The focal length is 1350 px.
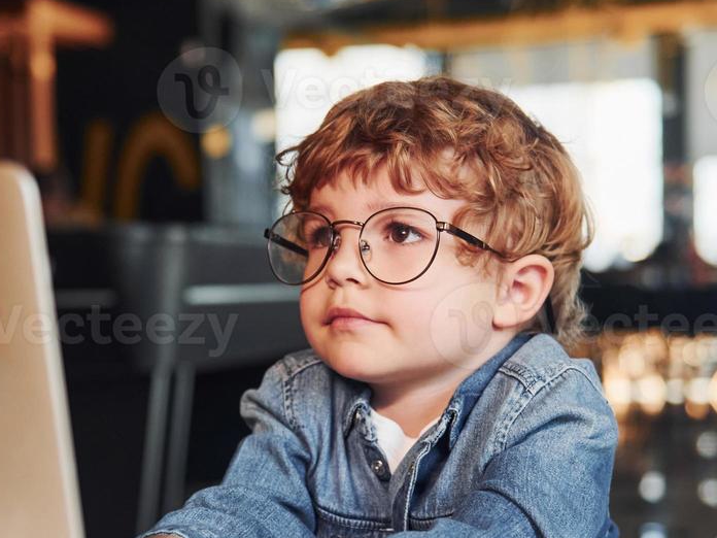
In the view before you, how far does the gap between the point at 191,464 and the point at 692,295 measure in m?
2.84

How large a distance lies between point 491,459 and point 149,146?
8464mm

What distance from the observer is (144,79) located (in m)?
9.18

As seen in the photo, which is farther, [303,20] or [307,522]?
[303,20]

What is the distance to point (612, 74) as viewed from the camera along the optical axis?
1389cm

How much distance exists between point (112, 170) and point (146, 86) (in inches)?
24.4

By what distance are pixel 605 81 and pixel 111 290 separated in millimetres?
11286

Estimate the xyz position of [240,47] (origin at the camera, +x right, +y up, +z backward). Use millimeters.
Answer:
(-827, 1538, -9550)

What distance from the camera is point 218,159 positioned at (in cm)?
933

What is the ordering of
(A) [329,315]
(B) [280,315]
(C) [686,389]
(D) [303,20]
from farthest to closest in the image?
(D) [303,20]
(C) [686,389]
(B) [280,315]
(A) [329,315]

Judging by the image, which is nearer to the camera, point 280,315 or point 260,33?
point 280,315

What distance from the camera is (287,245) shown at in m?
1.07

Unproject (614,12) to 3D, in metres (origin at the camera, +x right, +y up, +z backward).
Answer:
(2.00, 2.00, -10.88)

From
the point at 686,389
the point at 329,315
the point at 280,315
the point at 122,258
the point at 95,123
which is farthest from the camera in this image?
the point at 95,123

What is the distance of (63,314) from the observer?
3.22m

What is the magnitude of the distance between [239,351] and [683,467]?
2.19 metres

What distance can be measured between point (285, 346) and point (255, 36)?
619 cm

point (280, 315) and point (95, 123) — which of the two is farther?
point (95, 123)

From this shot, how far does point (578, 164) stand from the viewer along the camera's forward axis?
3.88ft

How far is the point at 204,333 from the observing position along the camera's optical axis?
11.4 feet

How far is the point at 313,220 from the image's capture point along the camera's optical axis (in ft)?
3.37

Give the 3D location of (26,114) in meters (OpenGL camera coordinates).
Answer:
(-2.31, 1.07, -9.41)

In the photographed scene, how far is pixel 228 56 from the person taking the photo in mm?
9455
